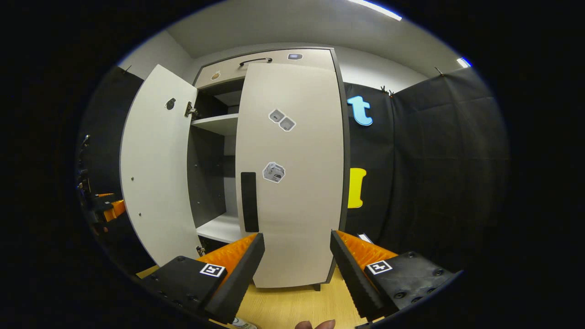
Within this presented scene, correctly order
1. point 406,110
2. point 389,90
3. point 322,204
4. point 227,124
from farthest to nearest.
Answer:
1. point 389,90
2. point 406,110
3. point 227,124
4. point 322,204

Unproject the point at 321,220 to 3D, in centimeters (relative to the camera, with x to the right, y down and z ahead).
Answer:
(7.1, 15.0, 34.2)

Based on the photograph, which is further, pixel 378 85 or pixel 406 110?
pixel 378 85

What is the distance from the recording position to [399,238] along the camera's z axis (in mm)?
780

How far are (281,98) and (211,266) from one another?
39.8 centimetres

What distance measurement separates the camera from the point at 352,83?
1.010 metres

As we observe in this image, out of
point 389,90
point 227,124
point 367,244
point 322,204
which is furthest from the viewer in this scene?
point 389,90

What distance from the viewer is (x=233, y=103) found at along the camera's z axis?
603 millimetres

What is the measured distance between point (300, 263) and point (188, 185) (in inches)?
17.88

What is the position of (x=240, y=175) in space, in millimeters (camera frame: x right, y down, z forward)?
(-129, 20, 340)

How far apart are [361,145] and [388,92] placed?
2.426 feet

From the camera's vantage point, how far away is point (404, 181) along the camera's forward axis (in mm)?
850

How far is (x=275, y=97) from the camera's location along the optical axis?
344mm

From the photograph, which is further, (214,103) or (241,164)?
(214,103)

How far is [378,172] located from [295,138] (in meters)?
0.913

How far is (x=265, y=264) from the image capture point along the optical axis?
0.353 m

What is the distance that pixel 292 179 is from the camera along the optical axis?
342 millimetres

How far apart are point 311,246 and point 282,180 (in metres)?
0.225

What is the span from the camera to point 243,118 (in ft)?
1.131

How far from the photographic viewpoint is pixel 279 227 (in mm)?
345

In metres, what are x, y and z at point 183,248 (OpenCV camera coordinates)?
(-0.345, 0.288, 0.293)

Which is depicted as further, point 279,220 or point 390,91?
point 390,91

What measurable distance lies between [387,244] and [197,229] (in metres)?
1.319
